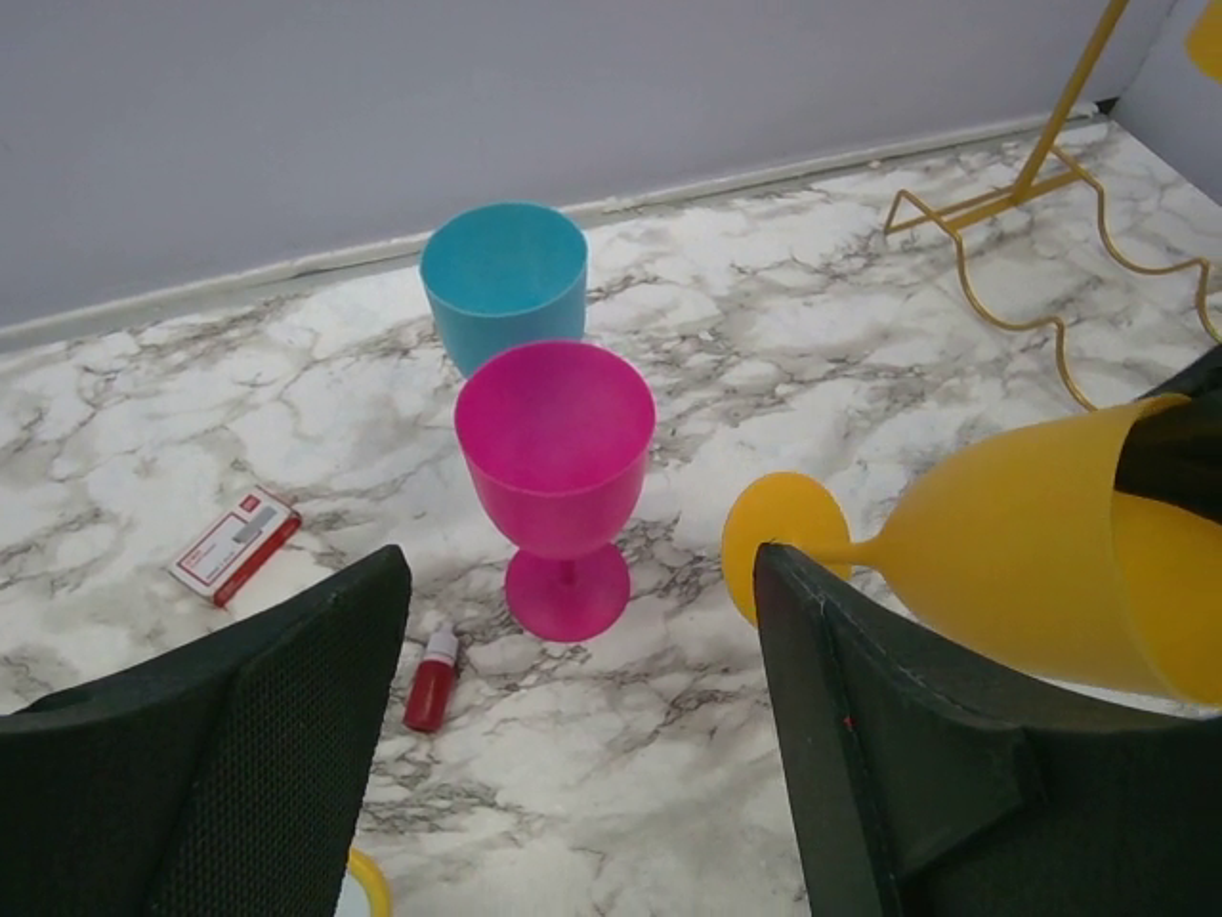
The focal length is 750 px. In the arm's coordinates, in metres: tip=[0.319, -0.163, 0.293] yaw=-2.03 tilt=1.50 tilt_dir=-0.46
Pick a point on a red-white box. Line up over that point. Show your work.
Red-white box: at (252, 530)
Where the gripper would land: (585, 829)
Gap right in the image ≈ -0.202 m
Gap up in the image ≈ 0.161 m
Image right, in the arm's axes = (cos(yaw), sin(yaw)) = (cos(-2.03), sin(-2.03)) = (-0.443, -0.896)
Image up, in the arm's axes = (-sin(yaw), cos(yaw)) = (0.896, -0.443)
Move = gap right * image right + gap up * image up = -0.202 * (-0.443, -0.896) + 0.161 * (0.896, -0.443) = (0.234, 0.110) m
Goal = tip + move = (0.319, -0.163) + (0.234, 0.110) = (0.553, -0.053) m
Distance to move = sqrt(0.234^2 + 0.110^2) = 0.259 m
Lined up to begin with (within 0.02 m)? 0.259 >= 0.02, so no
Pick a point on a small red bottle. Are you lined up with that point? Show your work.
Small red bottle: at (430, 692)
Where the gripper would land: (585, 829)
Gap right in the image ≈ -0.082 m
Gap up in the image ≈ 0.063 m
Image right, in the arm's axes = (cos(yaw), sin(yaw)) = (cos(-2.03), sin(-2.03)) = (-0.443, -0.896)
Image up, in the arm's axes = (-sin(yaw), cos(yaw)) = (0.896, -0.443)
Move = gap right * image right + gap up * image up = -0.082 * (-0.443, -0.896) + 0.063 * (0.896, -0.443) = (0.093, 0.046) m
Goal = tip + move = (0.319, -0.163) + (0.093, 0.046) = (0.412, -0.117) m
Distance to move = sqrt(0.093^2 + 0.046^2) = 0.104 m
Lined up (within 0.02 m)? 0.104 >= 0.02, so no
